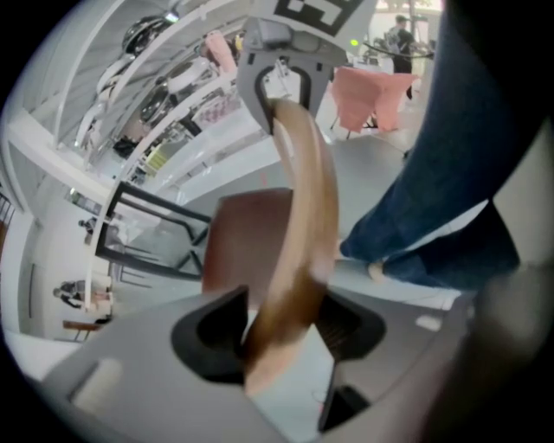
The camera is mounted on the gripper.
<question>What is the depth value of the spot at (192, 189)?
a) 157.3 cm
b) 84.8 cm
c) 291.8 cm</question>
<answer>a) 157.3 cm</answer>
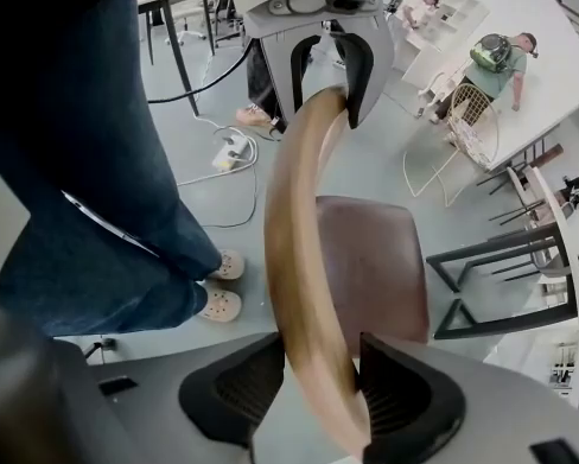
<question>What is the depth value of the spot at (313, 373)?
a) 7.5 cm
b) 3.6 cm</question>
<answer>a) 7.5 cm</answer>
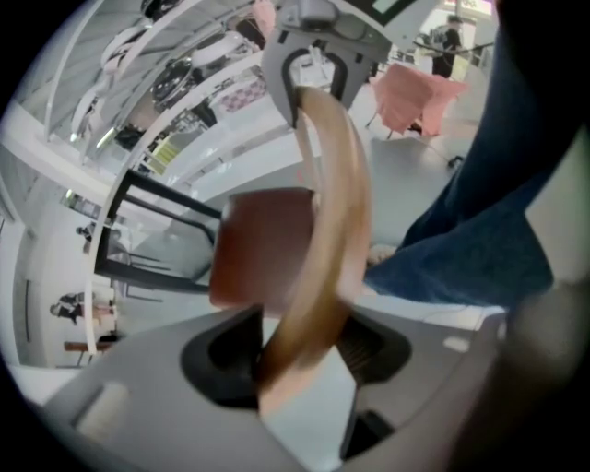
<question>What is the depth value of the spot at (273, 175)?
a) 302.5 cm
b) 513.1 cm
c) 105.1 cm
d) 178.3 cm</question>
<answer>c) 105.1 cm</answer>
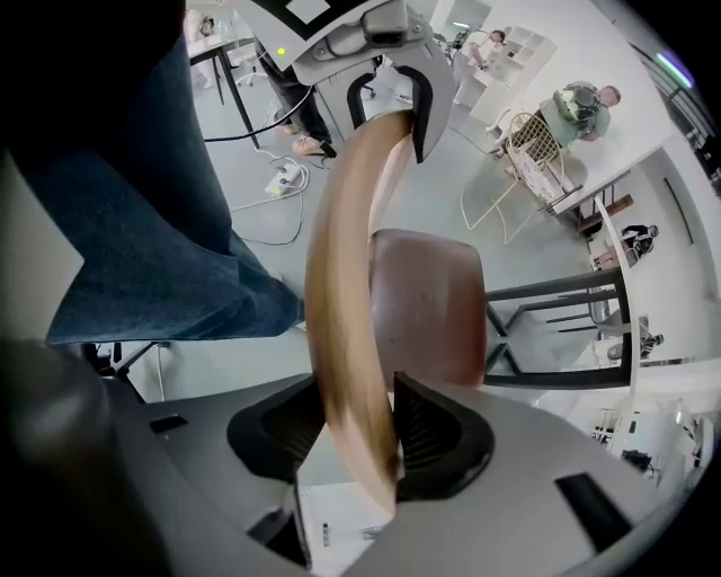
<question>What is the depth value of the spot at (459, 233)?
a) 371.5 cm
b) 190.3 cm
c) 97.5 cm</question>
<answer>c) 97.5 cm</answer>
